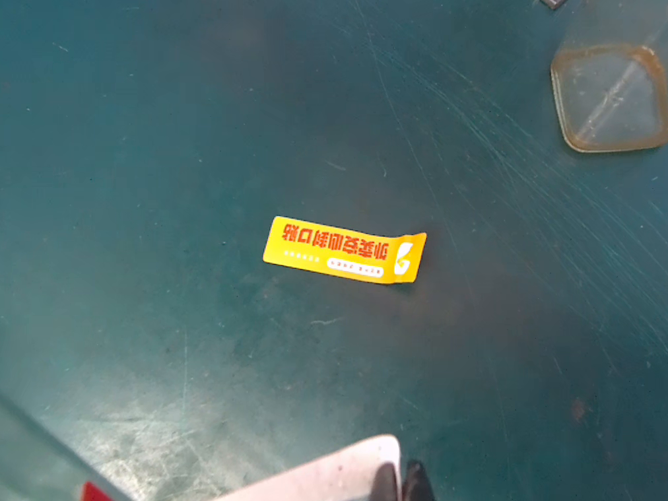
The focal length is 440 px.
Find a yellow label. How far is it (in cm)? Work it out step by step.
Pixel: (309, 246)
Opposite edges: (267, 242), (419, 260)
Size in pixels = √((419 - 267)² + (260 - 242)²) = 153 px
Actual size ≈ 7.3 cm
Depth = focal length × actual size / size in pixels = 440 × 7.3 / 153 = 21.0 cm
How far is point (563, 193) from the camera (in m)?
0.216
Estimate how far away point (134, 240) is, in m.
0.214
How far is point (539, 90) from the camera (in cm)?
23.1
